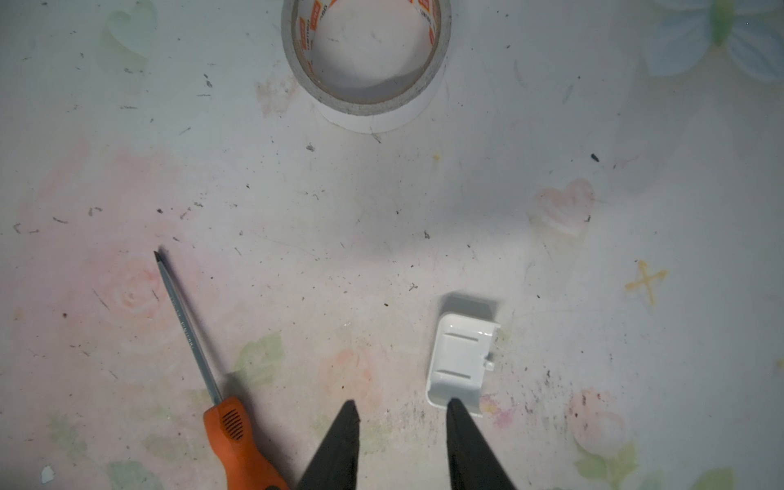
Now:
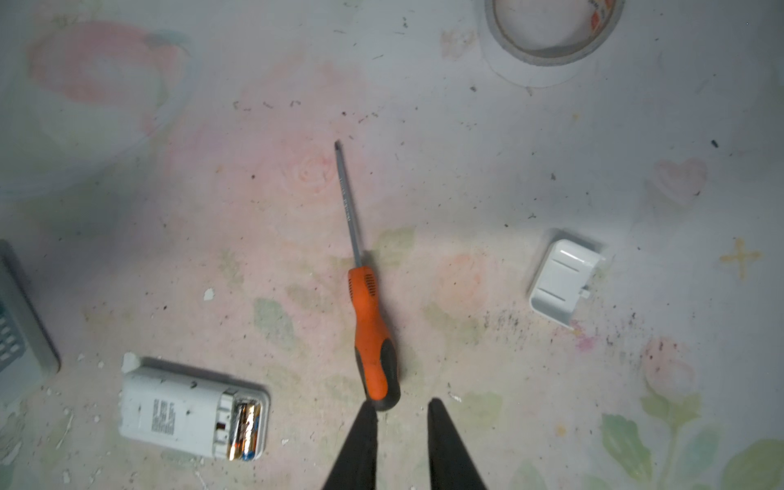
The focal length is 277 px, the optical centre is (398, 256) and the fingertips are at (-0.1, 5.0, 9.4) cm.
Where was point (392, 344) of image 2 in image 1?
[282, 481]
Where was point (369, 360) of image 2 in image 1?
out of view
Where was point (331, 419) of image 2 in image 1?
out of view
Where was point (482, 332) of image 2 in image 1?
[387, 436]
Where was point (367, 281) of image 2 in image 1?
[228, 423]
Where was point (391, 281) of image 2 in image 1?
[268, 403]
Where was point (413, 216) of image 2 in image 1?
[275, 318]
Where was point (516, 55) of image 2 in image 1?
[337, 107]
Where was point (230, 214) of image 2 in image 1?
[47, 368]
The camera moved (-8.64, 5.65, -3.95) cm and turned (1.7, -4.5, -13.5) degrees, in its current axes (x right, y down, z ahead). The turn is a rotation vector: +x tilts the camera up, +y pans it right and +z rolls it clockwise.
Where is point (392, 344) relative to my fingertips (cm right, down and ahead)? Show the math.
Same point in image 1: (282, 481)
Lens distortion: small
With the camera's turn undone = (282, 481) rotated by (-1.7, 4.5, 13.5) degrees = (255, 456)
Disparity in x = 255 - 392 = -137 px
Pixels from centre = 255 - 398 = -143 px
Depth = (focal length × move right - pixels from centre × move ahead) / disparity = (277 × (-8.64) - (-143) × (-3.95)) / (-137) = (-2393.28 - 564.85) / (-137) = -2958.13 / (-137) = 21.6 cm
Right of the camera ≈ -0.5 cm
Down from the camera ≈ 6.4 cm
Offset = (right, down, depth) - fingertips = (-0.5, 6.4, 21.6) - (-0.1, 5.0, 9.4) = (-0.4, 1.4, 12.2) cm
Between the fingers? no
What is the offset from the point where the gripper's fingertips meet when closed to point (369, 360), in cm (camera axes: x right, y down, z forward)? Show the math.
Same point in image 1: out of view, so can't triangulate
Depth ≈ 19.9 cm
Right of the camera ≈ -2.1 cm
Down from the camera ≈ 7.0 cm
Offset = (right, down, depth) - fingertips = (-2.1, 7.0, 19.9) - (-0.1, 5.0, 9.4) = (-2.0, 2.0, 10.5) cm
Between the fingers? no
